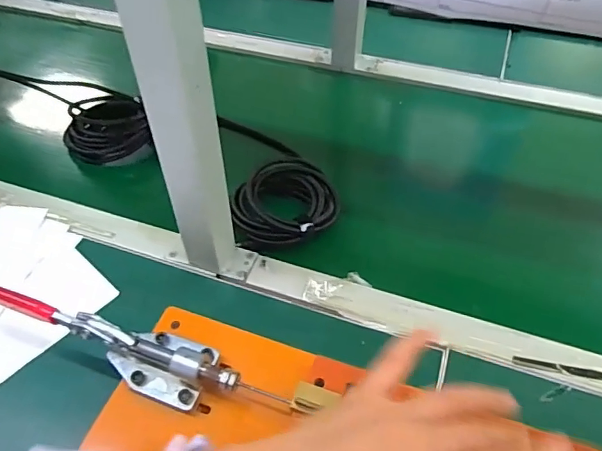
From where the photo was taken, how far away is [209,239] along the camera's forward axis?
0.48 m

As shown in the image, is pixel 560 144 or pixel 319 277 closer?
pixel 319 277

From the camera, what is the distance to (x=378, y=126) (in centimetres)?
168.9

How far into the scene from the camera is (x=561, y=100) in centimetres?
71.7

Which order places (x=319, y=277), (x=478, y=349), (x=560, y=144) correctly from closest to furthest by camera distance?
(x=478, y=349) < (x=319, y=277) < (x=560, y=144)

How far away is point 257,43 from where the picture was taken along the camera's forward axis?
0.84m

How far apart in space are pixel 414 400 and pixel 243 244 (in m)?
0.31

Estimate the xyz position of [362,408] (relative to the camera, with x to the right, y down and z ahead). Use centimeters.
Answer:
(3.4, 10.3, 27.4)

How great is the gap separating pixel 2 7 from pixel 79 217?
0.70 metres

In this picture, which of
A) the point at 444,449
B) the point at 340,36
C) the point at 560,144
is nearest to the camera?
the point at 444,449

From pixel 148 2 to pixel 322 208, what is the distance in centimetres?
30.8

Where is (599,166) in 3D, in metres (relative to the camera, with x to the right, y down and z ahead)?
(0.985, -0.195, 1.619)

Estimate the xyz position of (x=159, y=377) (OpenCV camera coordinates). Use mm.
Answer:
(-106, 114, 364)

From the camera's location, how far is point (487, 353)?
1.528ft

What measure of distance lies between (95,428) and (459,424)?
251 millimetres

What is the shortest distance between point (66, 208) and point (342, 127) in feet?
1.53

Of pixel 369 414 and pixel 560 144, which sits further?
pixel 560 144

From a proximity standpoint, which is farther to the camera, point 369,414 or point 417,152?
point 417,152

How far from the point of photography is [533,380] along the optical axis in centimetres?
45.0

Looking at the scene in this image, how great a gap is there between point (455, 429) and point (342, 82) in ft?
2.13

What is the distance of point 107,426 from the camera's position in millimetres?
348

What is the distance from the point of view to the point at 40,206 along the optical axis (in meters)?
0.59

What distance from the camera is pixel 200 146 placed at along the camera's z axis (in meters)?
0.40
